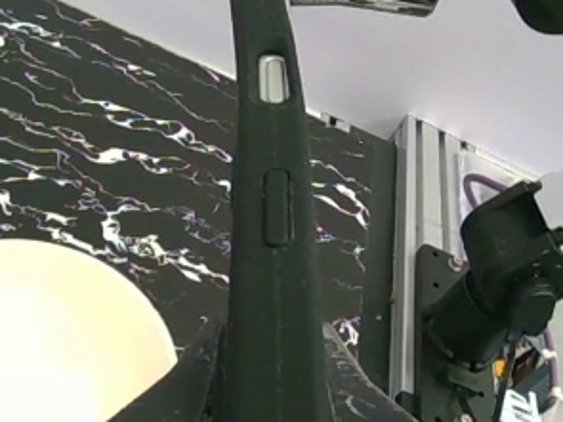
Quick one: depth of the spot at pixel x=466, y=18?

77.3 centimeters.

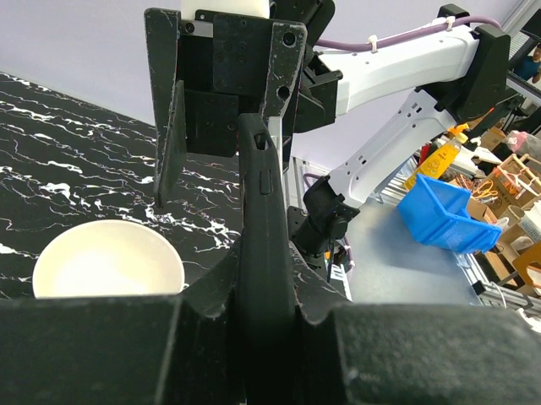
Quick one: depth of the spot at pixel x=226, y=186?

67.8 centimeters.

